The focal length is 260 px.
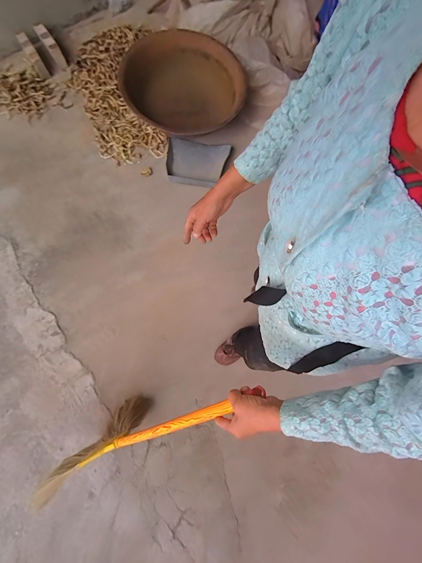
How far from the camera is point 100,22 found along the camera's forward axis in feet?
4.88

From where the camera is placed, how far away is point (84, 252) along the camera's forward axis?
1259mm

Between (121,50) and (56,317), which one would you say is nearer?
(56,317)

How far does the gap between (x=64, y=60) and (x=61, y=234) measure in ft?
3.38

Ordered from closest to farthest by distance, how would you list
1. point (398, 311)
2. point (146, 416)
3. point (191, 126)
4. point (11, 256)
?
1. point (398, 311)
2. point (146, 416)
3. point (11, 256)
4. point (191, 126)

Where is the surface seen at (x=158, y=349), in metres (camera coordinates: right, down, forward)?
(-0.246, 0.318, 1.210)

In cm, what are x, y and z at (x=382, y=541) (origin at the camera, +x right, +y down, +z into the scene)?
(67.2, 101.5, 100.7)

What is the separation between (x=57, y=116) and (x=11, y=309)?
3.398ft

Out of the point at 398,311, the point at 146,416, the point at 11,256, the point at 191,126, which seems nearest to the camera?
the point at 398,311

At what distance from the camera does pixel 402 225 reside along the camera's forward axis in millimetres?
164

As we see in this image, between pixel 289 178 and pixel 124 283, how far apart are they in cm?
111.0

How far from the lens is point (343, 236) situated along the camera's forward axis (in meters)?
0.21

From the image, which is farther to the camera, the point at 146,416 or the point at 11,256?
the point at 11,256

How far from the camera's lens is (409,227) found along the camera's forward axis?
160 millimetres

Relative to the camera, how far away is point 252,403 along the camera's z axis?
402 mm

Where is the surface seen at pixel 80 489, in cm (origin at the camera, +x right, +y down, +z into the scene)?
(-52.5, 83.5, 103.5)

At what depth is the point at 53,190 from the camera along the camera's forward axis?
51.28 inches

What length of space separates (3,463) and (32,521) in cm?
25.3

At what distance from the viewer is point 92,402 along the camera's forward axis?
3.672 feet

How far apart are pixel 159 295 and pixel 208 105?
1.06 meters

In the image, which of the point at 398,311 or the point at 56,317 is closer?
the point at 398,311

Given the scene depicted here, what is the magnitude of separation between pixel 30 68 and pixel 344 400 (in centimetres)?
202.1

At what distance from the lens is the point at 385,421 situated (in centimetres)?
30.9
